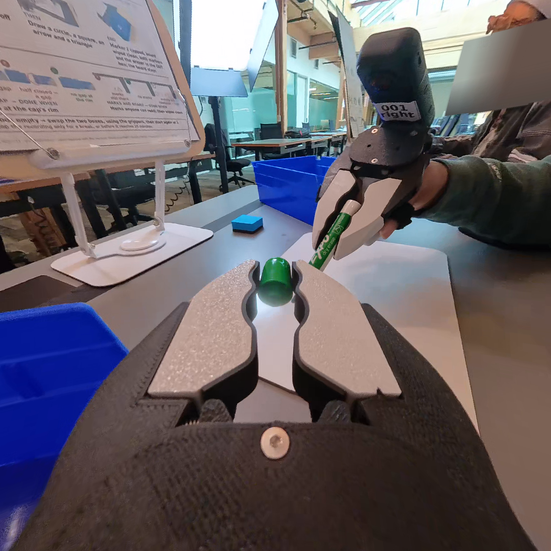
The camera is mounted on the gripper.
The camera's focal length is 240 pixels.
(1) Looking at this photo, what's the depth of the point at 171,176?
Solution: The camera is 1863 millimeters from the point at 171,176.
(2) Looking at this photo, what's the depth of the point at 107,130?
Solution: The camera is 315 millimeters from the point at 107,130.
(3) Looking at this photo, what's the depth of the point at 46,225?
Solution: The camera is 1243 millimeters from the point at 46,225.
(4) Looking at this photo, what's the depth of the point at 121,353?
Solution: The camera is 136 millimeters from the point at 121,353.
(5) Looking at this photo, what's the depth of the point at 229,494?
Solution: The camera is 42 millimeters from the point at 229,494.
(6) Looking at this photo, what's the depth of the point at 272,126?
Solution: The camera is 4845 millimeters from the point at 272,126.
